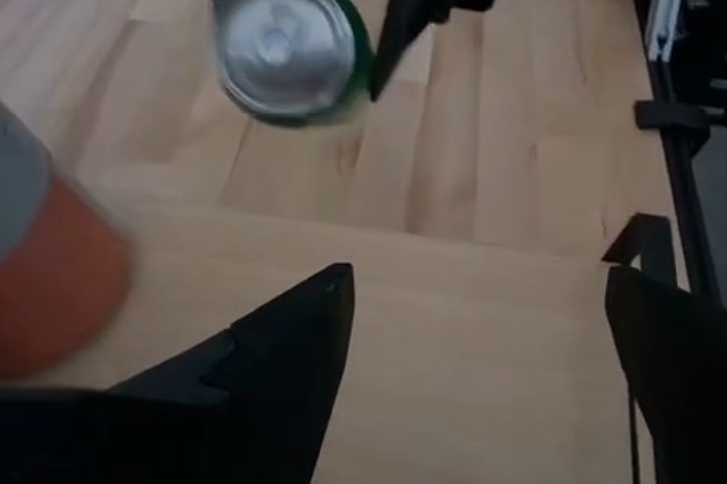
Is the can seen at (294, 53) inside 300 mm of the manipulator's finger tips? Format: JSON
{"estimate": true}

